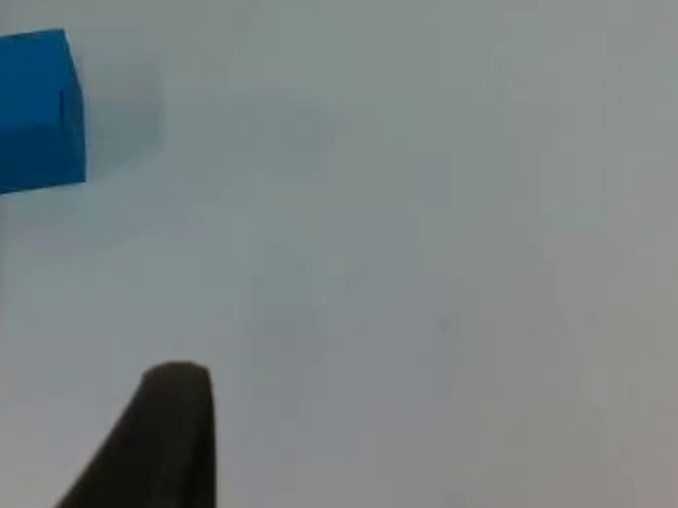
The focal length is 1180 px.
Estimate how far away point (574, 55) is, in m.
0.554
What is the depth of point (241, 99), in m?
0.549
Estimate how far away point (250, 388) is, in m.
0.462
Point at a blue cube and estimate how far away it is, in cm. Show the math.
Location: (16, 111)
Endpoints: (3, 35), (24, 190)
Span in the image = sqrt((24 - 3)^2 + (190 - 35)^2) = 156 px
True span: about 6.9 cm
Distance = focal length * true span / span in the image = 1180 * 6.9 / 156 = 52.2 cm
